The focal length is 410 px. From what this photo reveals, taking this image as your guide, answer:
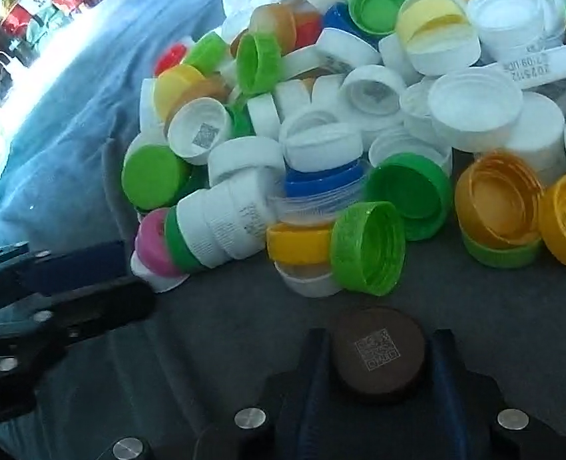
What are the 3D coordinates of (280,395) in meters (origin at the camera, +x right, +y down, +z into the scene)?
(-0.002, 0.038, 0.089)

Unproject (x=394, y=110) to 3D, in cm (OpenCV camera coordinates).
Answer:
(4.1, -4.6, 14.6)

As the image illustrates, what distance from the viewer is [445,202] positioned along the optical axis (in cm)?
12.1

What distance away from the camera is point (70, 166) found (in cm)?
29.4

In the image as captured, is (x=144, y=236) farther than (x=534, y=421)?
Yes

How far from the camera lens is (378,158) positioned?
0.142 meters

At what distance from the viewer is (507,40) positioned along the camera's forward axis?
12.6 centimetres

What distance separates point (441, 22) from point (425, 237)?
0.283 feet

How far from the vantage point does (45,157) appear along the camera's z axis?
32.9 cm

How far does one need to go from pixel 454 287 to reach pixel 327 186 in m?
0.055

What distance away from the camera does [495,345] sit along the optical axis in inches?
4.05

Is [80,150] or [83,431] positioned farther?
[80,150]

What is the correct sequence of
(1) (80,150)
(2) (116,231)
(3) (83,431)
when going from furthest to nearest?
(1) (80,150) → (2) (116,231) → (3) (83,431)

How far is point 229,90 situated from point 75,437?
0.185 meters

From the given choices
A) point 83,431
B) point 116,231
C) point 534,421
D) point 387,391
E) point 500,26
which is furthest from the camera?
point 116,231

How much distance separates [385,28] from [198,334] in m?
0.152

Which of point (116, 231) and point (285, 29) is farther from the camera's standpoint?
point (116, 231)

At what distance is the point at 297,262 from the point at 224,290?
4.3 centimetres

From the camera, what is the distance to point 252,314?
14.8 centimetres

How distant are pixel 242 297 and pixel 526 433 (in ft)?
0.367

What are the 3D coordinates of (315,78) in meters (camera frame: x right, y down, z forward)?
(0.013, -0.068, 0.176)

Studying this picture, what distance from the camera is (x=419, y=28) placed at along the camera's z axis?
0.464ft

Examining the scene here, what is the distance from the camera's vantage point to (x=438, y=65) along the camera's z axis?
136 millimetres
